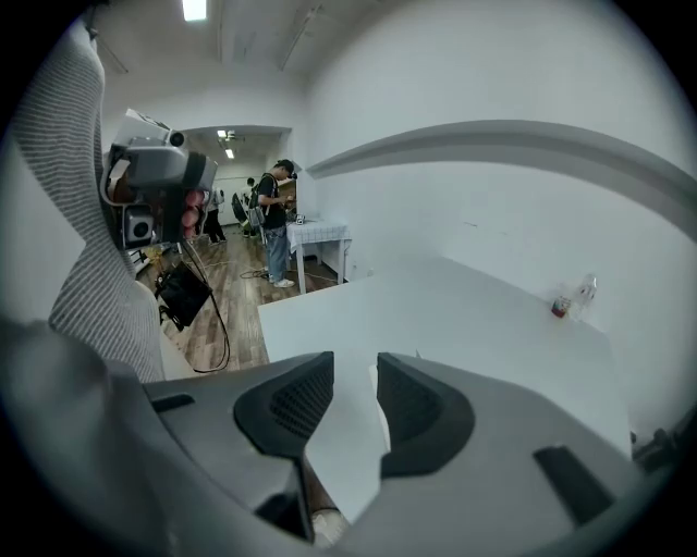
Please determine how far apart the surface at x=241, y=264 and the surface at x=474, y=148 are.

roughly 3.132 meters

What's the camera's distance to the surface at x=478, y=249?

roughly 0.745 meters

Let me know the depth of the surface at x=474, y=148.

roughly 0.598 meters

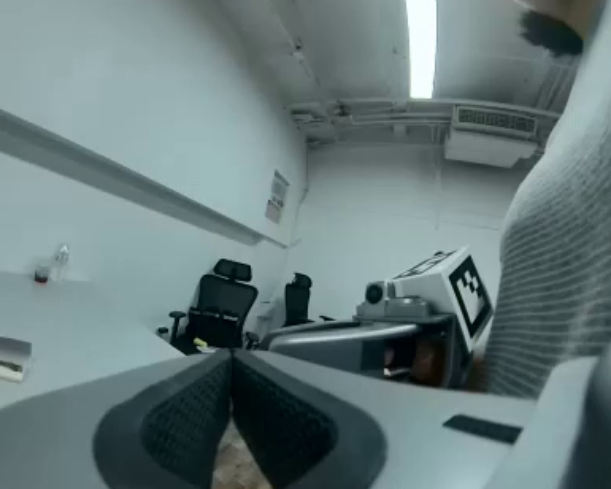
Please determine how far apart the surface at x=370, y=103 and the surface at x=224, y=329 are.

roughly 2.726 meters

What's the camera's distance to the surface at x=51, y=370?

roughly 0.329 meters

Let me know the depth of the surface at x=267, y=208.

roughly 2.506 meters

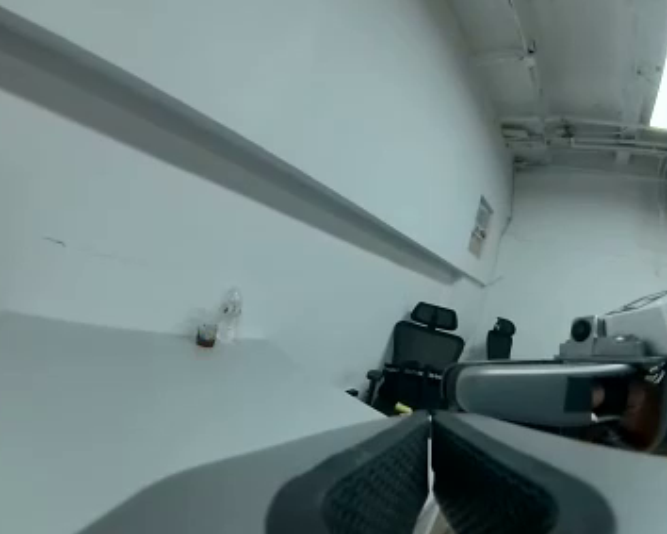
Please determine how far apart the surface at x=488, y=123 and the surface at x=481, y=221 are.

roughly 0.894 meters

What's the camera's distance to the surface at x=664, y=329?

roughly 0.089 meters

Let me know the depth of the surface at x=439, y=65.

roughly 1.465 meters

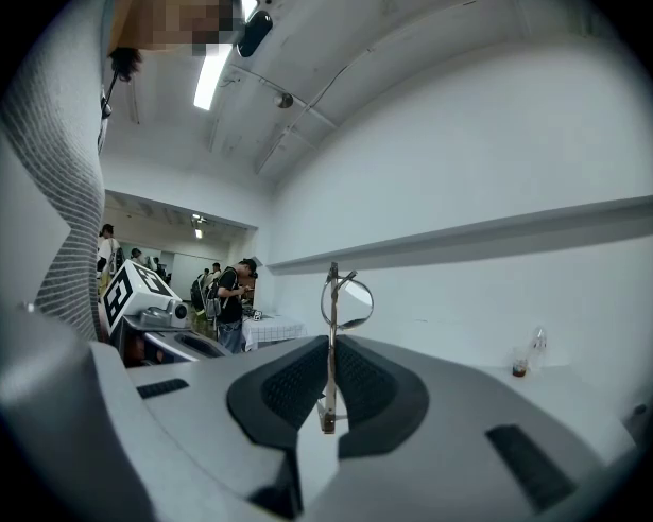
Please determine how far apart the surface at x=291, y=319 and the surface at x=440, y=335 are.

roughly 1.524 meters

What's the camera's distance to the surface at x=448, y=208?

roughly 0.678 meters

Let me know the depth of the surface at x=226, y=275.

roughly 1.514 meters

